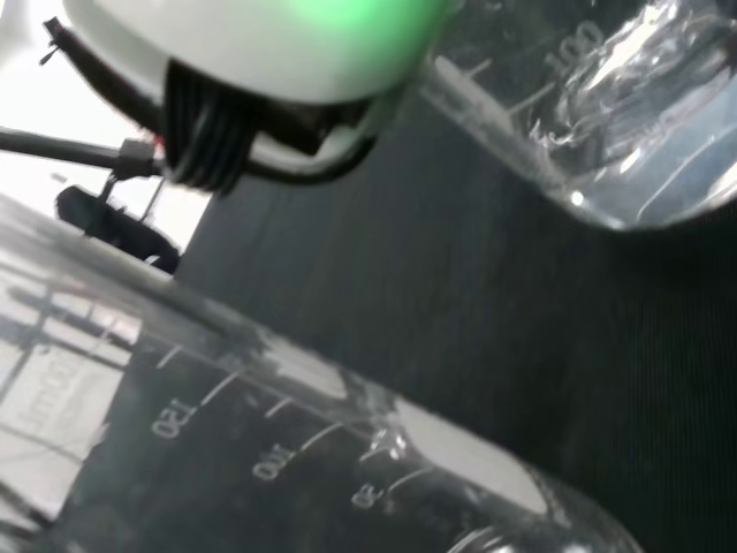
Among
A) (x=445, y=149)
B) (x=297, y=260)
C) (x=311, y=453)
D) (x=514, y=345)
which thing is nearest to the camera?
(x=311, y=453)

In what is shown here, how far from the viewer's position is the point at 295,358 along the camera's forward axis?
7.6 cm

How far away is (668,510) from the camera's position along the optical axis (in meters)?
0.096

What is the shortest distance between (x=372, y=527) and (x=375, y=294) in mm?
149

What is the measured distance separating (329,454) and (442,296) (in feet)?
0.373

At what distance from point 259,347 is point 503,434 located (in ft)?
0.241

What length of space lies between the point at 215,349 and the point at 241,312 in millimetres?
288

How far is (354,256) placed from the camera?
252 millimetres

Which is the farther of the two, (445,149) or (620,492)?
(445,149)

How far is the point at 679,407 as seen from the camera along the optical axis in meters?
0.103

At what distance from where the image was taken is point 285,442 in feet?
0.222

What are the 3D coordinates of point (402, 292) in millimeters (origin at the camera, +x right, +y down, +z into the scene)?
(9, 4, 203)

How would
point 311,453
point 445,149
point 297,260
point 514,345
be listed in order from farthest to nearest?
point 297,260, point 445,149, point 514,345, point 311,453

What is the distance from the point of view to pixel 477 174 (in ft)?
0.652

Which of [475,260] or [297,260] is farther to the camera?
[297,260]

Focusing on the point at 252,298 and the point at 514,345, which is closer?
the point at 514,345

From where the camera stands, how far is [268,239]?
37.9cm

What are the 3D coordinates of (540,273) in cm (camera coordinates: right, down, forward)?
(3.6, -0.1, 14.9)

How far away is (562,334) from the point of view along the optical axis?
0.436ft

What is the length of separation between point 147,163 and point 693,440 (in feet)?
2.100

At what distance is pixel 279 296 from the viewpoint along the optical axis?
30.8 cm

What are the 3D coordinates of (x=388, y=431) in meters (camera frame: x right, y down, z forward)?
(0.002, 0.017, 0.077)

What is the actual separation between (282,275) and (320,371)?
9.60 inches
